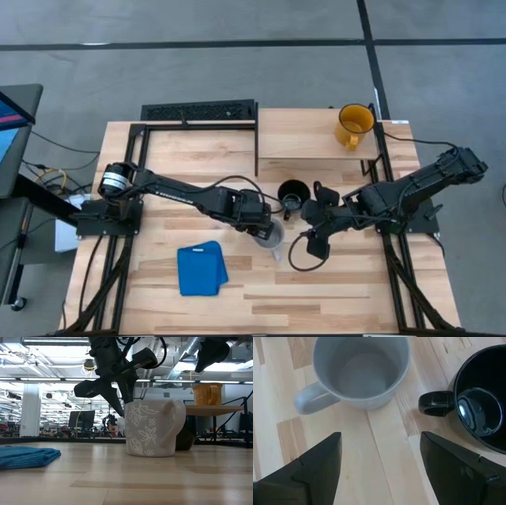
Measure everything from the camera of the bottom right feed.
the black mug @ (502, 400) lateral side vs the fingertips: Right
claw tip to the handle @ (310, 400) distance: 122 mm
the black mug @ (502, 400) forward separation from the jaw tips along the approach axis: 153 mm
